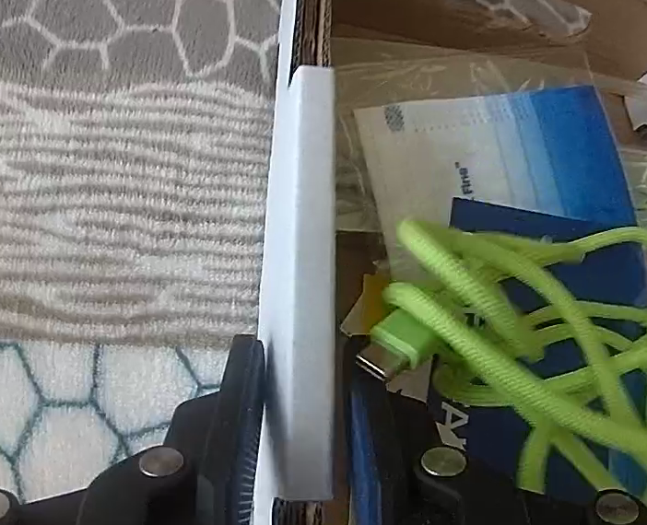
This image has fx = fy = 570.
Prompt: what's the real distance pixel (267, 396) to pixel (137, 238)
Use centimetres. Digits only.
Response: 7.9

Prompt: Pixel (267, 396) and pixel (115, 510): which one is nearer to the camera?
Response: pixel (115, 510)

Prompt: What distance is pixel (137, 238) from the camera at? Use centimetres. Digits only.
Response: 16.6

Prompt: Along the viewing direction, how far away is pixel (190, 14)? Use centimetres. Digits only.
Response: 19.5

Prompt: depth of pixel (147, 270)
Use centimetres. Digits only.
Response: 16.3

Prompt: Less than 50 centimeters from the camera: is that where pixel (565, 46) is?
Response: yes

